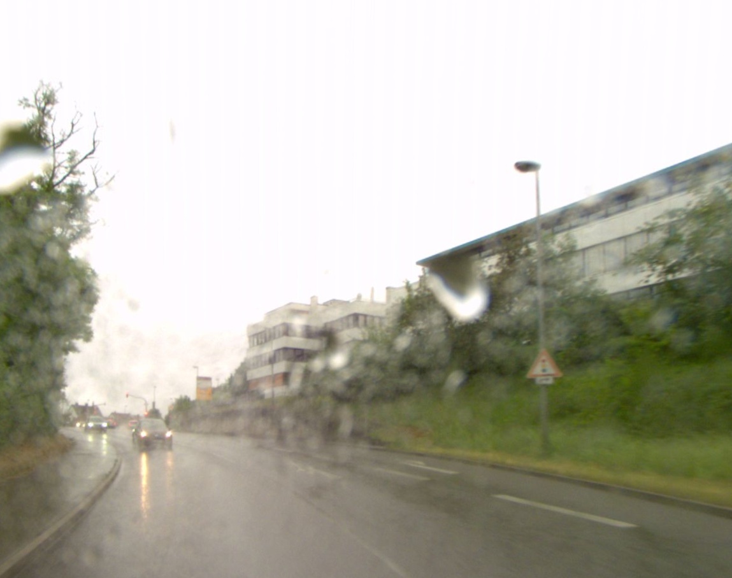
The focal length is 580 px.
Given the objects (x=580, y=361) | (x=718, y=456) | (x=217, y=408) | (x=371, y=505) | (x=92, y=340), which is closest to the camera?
(x=371, y=505)

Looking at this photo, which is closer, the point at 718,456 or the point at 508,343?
the point at 718,456

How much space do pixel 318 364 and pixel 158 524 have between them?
31893mm

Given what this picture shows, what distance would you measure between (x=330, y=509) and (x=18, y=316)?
44.3ft

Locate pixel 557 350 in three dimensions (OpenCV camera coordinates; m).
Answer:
(7.15, 2.62, 24.66)

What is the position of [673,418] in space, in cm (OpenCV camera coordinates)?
(692, 315, 1488)

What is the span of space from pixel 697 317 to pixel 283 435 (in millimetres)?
24443

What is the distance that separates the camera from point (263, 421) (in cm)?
4212

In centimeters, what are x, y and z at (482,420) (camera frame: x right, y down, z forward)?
(404, 486, 2186)

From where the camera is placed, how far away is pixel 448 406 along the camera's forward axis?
85.0 feet

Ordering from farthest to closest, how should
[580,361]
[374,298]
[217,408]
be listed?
[374,298] → [217,408] → [580,361]

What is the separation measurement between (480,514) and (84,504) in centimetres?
680

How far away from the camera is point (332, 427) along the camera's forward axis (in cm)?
3043

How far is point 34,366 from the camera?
19.5 metres

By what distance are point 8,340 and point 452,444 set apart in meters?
15.2

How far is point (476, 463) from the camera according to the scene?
54.2 ft

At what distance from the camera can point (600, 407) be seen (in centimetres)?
1947

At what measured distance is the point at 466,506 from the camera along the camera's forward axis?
9775 millimetres

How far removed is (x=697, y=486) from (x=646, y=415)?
5.24m

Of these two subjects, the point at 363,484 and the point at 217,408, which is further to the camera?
the point at 217,408

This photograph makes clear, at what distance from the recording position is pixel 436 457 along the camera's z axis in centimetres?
1940

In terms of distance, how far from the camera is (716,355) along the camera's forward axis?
1964cm

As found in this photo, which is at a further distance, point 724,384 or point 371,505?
point 724,384
